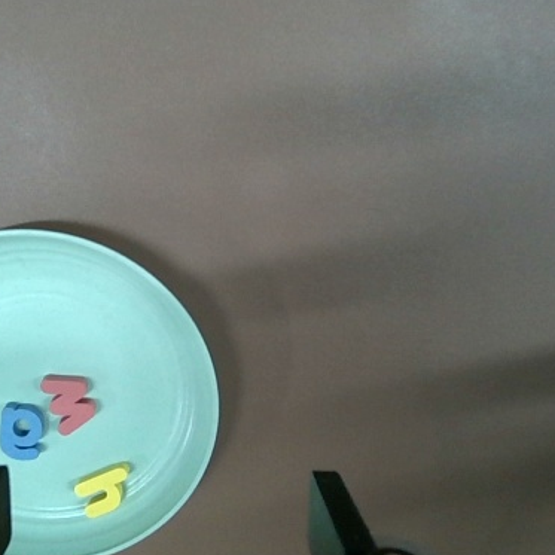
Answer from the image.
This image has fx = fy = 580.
How far left or right should I steer the arm to line up with the blue plate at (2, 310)? Give it in millimetres. A rough figure will do.
left 97 mm
How far does the TCP still need to travel forward to reach the level of the blue plate? Give it in millimetres. A rough figure will do.
157 mm
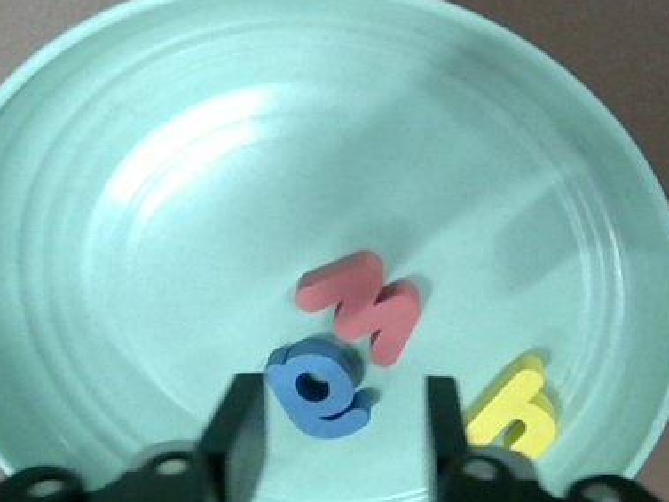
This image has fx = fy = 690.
How far left or right should I steer the arm to line up with the green plate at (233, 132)? Give it in millimetres. A rough figure will do.
left 30 mm
How far does the TCP still need to travel forward to reach the level of the green plate? Give it in millimetres. A rough figure will do.
24 mm
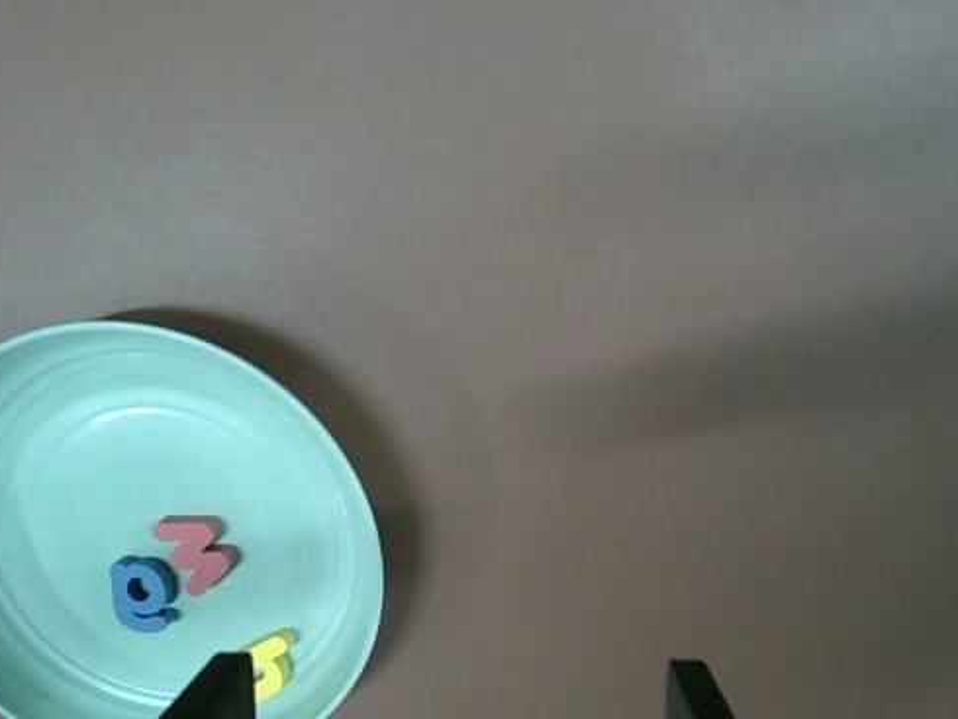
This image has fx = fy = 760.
How far left or right should I steer the arm to line up with the green plate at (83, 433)? Give it in millimetres. A rough figure will do.
left 167 mm
How far does the TCP still need to travel forward to reach the level of the green plate? Give it in millimetres. A rough figure will do.
152 mm
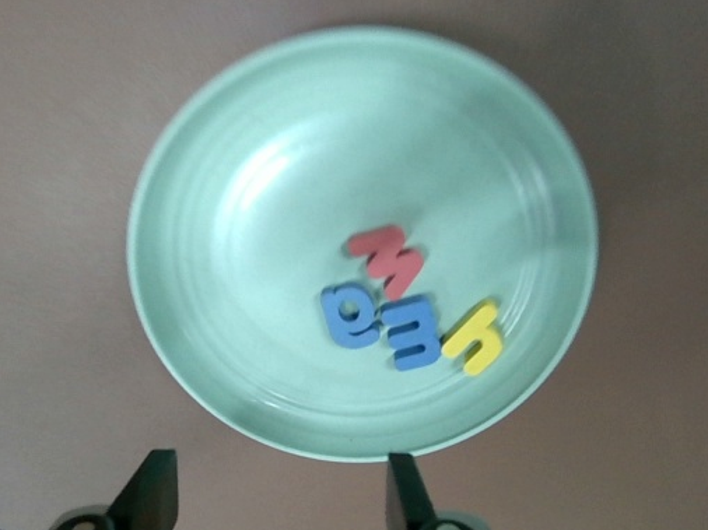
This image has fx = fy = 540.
How far left or right should I steer the arm to line up with the green plate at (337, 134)? Give it in millimetres. A rough figure will do.
right 19 mm
How far does the TCP still need to travel forward to reach the level of the green plate? Give it in millimetres. A rough figure will do.
77 mm
